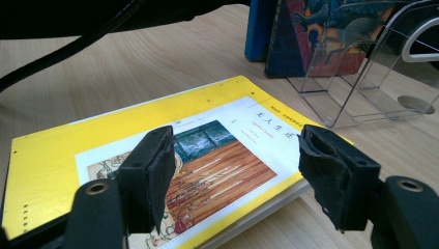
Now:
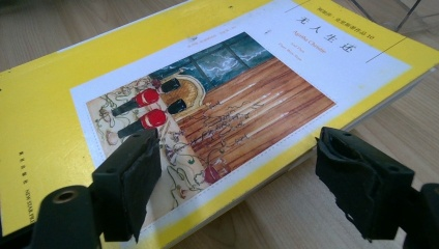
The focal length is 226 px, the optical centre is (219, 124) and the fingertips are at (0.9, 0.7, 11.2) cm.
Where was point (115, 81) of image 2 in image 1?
[112, 151]
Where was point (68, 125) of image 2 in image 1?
[69, 184]
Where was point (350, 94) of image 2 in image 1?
[288, 168]
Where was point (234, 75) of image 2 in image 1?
[206, 151]
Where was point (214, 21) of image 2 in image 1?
[195, 110]
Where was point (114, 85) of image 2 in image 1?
[111, 154]
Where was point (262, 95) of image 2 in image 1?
[224, 168]
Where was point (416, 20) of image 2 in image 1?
[348, 117]
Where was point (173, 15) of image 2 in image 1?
[164, 103]
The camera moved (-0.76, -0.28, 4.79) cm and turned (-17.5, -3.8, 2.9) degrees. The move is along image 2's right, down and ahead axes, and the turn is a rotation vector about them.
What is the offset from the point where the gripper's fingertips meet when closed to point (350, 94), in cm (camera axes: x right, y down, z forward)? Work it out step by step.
In image 1: (288, 168)
Lens distortion: small
With the camera's turn undone = (288, 168) rotated by (17.5, 3.8, -2.9) degrees = (304, 95)
Parallax in x = 304 - 350 = -46 px
Pixels from centre = 304 - 219 = 85 px
Depth = (focal length * move right - pixels from centre * move ahead) / parallax = (226 * (-0.76) - 85 * 4.79) / (-46) = (-171.76 - 407.15) / (-46) = -578.91 / (-46) = 12.6 cm
Right of the camera = (x - centre x) * depth / focal length = (350 - 219) * 12.6 / 226 = 7.3 cm
Down from the camera = (y - centre y) * depth / focal length = (94 - 124) * 12.6 / 226 = -1.7 cm
Offset = (right, down, depth) - fingertips = (7.3, -1.7, 12.6) - (0.9, 0.7, 11.2) = (6.4, -2.4, 1.4) cm
If I closed now, would that point be between the fingertips? no
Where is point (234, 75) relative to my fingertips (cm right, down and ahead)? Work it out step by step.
In image 1: (206, 151)
Lens distortion: small
With the camera's turn undone = (206, 151) rotated by (17.5, 3.8, -2.9) degrees = (221, 82)
Parallax in x = 221 - 234 = -13 px
Pixels from centre = 221 - 219 = 2 px
Depth = (focal length * move right - pixels from centre * move ahead) / parallax = (226 * (-0.76) - 2 * 4.79) / (-13) = (-171.76 - 9.58) / (-13) = -181.34 / (-13) = 13.9 cm
Right of the camera = (x - centre x) * depth / focal length = (234 - 219) * 13.9 / 226 = 0.9 cm
Down from the camera = (y - centre y) * depth / focal length = (75 - 124) * 13.9 / 226 = -3.0 cm
Offset = (right, down, depth) - fingertips = (0.9, -3.0, 13.9) - (0.9, 0.7, 11.2) = (0.0, -3.7, 2.7) cm
If I closed now, would that point be between the fingertips? no
